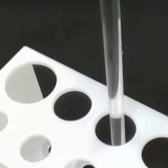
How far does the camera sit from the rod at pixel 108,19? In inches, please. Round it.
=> Its depth is about 7 inches.
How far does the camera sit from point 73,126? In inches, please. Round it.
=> Its depth is about 9 inches.
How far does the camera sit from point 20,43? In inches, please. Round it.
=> Its depth is about 16 inches.
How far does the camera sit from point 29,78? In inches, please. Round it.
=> Its depth is about 11 inches.
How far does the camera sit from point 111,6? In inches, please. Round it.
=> Its depth is about 7 inches.
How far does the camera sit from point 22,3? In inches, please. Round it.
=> Its depth is about 17 inches.
